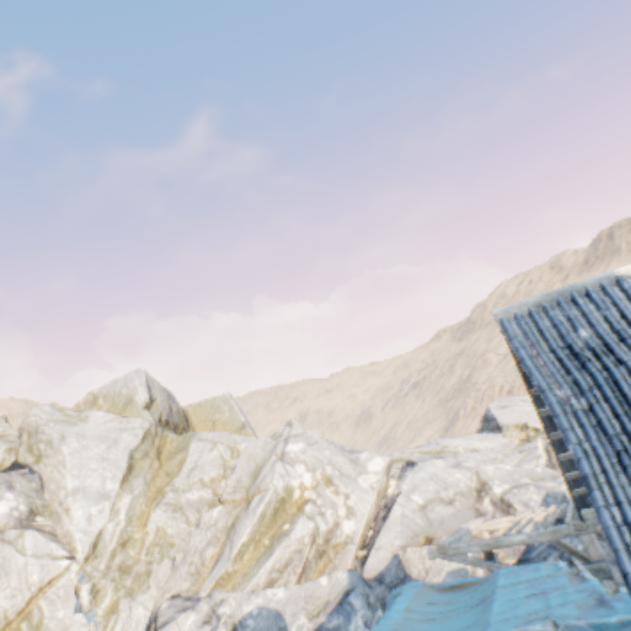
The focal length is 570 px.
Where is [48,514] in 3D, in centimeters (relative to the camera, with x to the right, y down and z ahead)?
(-1164, 849, 2417)

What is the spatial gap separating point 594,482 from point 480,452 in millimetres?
24338

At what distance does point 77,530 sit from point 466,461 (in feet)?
50.8

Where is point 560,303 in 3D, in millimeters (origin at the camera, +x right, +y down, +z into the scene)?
(3159, -236, 8268)

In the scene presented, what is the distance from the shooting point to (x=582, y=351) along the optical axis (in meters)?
7.61

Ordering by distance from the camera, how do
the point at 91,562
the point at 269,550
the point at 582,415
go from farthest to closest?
the point at 91,562 > the point at 269,550 > the point at 582,415

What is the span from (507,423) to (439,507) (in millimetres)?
11468

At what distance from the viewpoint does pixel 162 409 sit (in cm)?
3054

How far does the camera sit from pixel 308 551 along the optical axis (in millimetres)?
20829

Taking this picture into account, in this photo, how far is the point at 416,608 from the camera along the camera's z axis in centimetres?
850

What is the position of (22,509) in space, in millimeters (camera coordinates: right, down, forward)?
(-12717, 8246, 23857)

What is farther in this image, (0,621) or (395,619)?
(0,621)

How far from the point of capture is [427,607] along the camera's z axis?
861cm

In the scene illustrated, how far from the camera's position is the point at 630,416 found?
22.3 ft

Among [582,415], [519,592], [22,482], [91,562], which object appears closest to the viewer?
[582,415]

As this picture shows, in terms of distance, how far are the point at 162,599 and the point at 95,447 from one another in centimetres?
779

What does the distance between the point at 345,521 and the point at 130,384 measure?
1422 centimetres

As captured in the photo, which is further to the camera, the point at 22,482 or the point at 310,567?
the point at 22,482

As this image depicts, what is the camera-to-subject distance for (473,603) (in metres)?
8.34

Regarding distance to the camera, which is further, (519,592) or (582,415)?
(519,592)

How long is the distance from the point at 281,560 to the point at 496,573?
12.5m

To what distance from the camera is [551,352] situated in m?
7.80

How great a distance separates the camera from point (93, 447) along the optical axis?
26355mm
